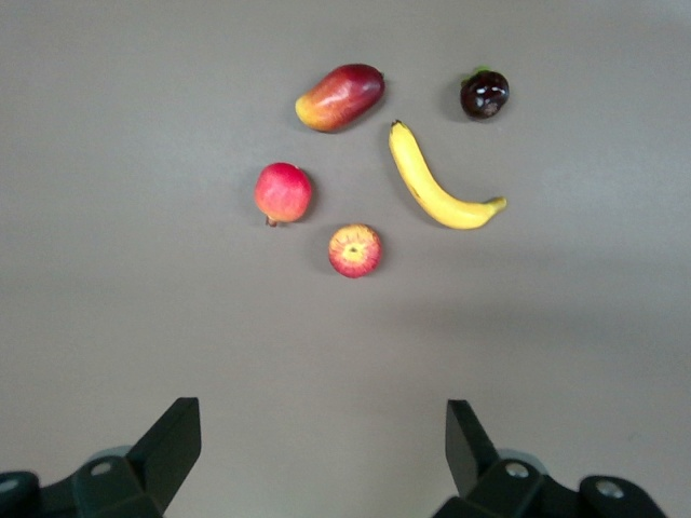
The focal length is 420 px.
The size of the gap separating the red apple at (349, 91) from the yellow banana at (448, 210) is 3.5 centimetres.
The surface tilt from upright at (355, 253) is 84°.
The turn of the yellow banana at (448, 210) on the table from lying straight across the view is 34°.
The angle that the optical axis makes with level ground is 81°.
